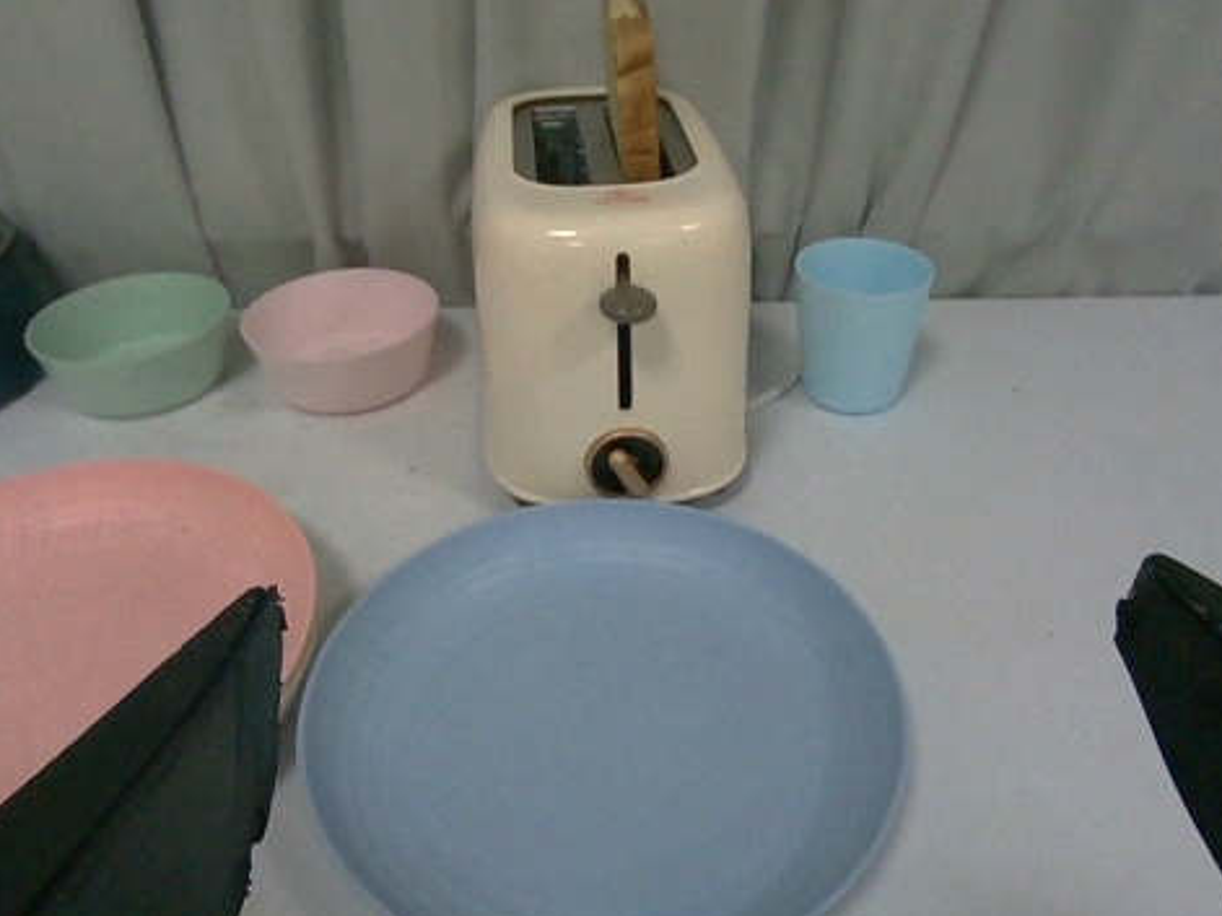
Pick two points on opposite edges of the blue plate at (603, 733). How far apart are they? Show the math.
Physical size ≈ 22.3 cm
Edge pixels: (299, 736), (904, 736)
Size in the image = 904 - 299 = 605 px
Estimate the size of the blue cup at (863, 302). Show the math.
Physical size ≈ 10.5 cm
Edge pixels: (863, 240), (863, 413)
Size in the image = 413 - 240 = 173 px
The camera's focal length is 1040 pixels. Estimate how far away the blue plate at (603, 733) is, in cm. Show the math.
Distance = focal length × physical size / size in the image = 1040 × 22.3 / 605 = 38.3 cm
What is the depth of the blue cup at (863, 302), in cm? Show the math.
Distance = focal length × physical size / size in the image = 1040 × 10.5 / 173 = 63.1 cm
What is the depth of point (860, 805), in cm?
36.4
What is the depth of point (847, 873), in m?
0.334
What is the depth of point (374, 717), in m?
0.409
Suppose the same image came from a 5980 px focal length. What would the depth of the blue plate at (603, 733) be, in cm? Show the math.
Distance = focal length × physical size / size in the image = 5980 × 22.3 / 605 = 220.4 cm
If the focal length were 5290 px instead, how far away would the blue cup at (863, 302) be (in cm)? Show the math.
Distance = focal length × physical size / size in the image = 5290 × 10.5 / 173 = 321.1 cm
